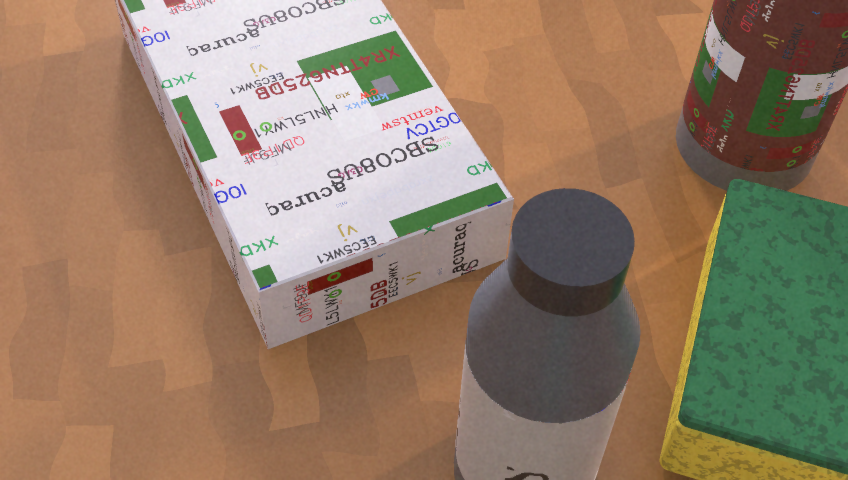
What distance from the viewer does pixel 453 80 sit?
48.8cm

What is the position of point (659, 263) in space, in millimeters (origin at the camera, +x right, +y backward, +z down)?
(90, -432, 9)

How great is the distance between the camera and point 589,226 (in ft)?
0.912

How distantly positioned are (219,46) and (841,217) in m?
0.241

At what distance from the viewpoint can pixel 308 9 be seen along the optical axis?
458 millimetres

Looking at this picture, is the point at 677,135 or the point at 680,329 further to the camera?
the point at 677,135

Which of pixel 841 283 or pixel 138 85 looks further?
pixel 138 85

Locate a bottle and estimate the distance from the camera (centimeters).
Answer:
[549,344], 28.5 centimeters

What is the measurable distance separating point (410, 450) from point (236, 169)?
0.117m

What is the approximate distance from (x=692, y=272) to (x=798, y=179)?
0.065 meters

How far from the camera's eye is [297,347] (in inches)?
15.98

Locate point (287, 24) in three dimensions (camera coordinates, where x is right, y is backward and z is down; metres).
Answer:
(-0.054, -0.452, -0.086)

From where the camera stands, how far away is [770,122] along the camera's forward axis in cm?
42.0

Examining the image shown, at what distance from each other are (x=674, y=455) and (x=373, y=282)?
118 millimetres

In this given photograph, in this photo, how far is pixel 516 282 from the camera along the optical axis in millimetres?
280

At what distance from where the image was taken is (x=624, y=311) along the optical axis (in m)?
0.292

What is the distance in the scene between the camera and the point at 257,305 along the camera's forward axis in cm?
39.0

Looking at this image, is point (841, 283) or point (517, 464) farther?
point (841, 283)
